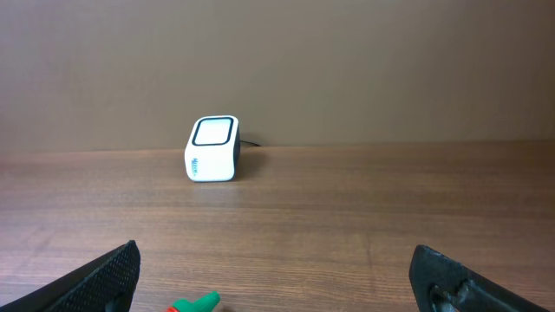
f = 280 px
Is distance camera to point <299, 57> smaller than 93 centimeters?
yes
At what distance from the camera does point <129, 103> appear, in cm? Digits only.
63.7
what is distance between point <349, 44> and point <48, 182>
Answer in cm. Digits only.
65.9
